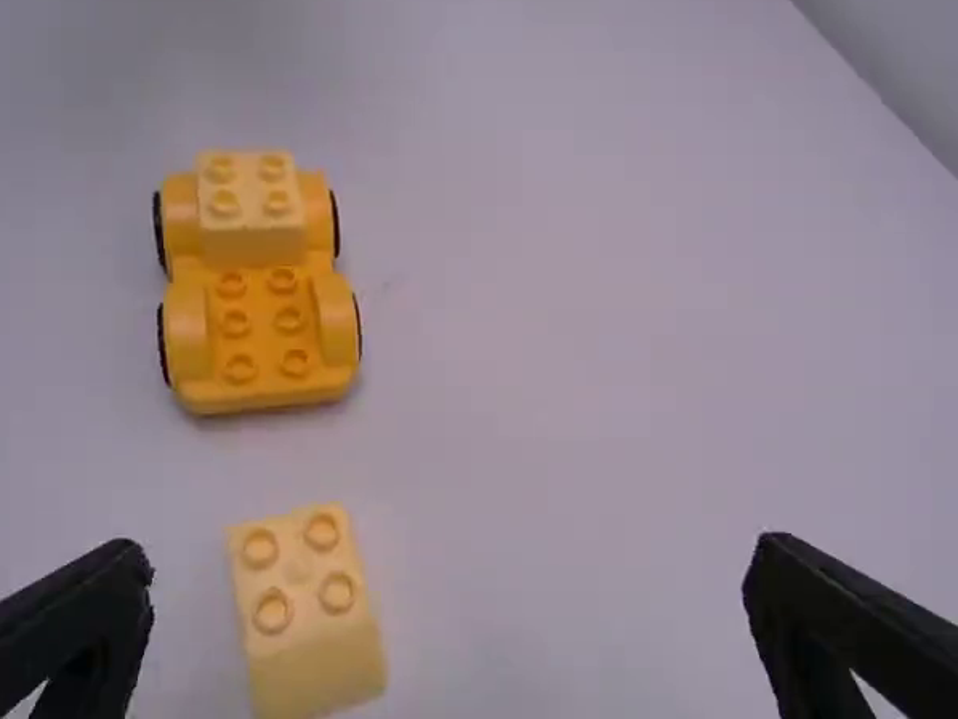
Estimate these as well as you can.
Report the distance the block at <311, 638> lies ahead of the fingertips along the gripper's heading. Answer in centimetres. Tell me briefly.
Roughly 3.5 cm.

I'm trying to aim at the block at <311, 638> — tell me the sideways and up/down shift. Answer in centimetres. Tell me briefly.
Move 3.4 cm to the left and 5.8 cm down.

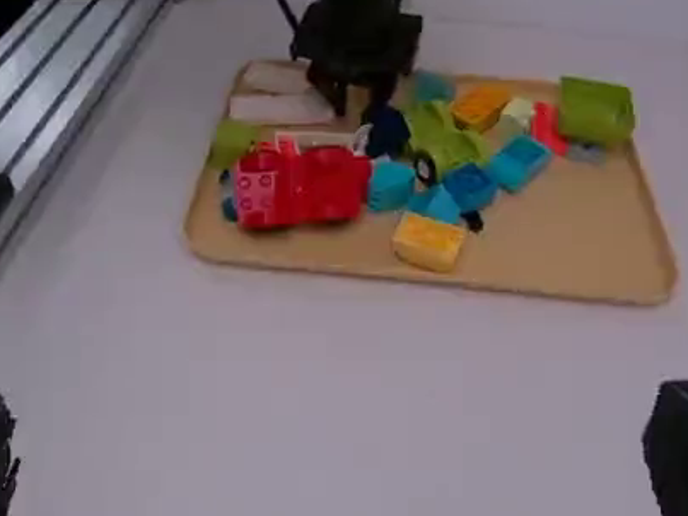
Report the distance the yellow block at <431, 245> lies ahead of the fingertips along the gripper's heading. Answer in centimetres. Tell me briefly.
Roughly 35.4 cm.

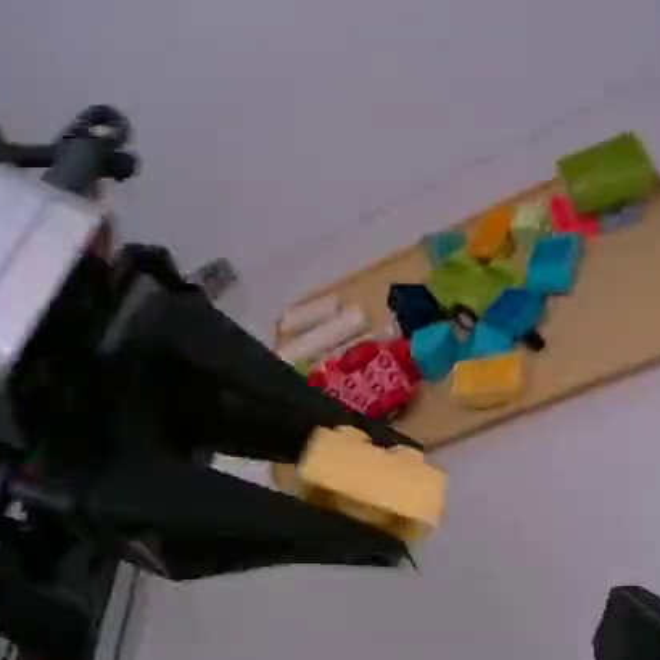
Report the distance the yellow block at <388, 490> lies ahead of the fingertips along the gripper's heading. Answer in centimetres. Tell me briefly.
Roughly 5.3 cm.

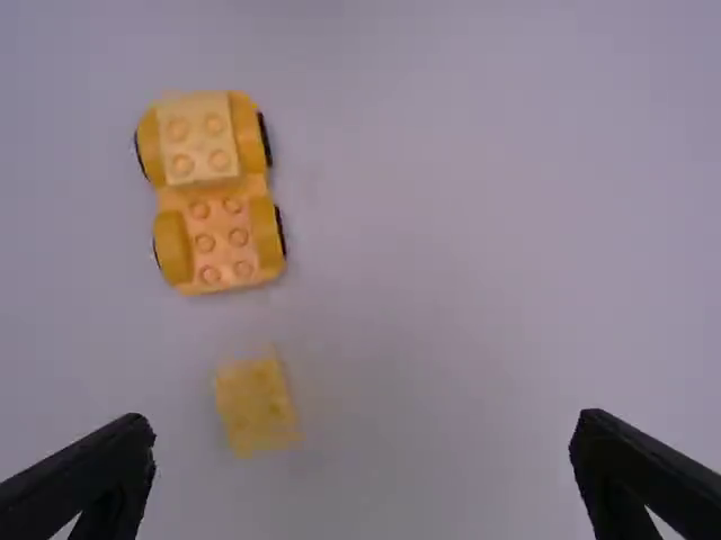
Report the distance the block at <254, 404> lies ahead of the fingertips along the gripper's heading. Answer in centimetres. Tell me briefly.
Roughly 9.0 cm.

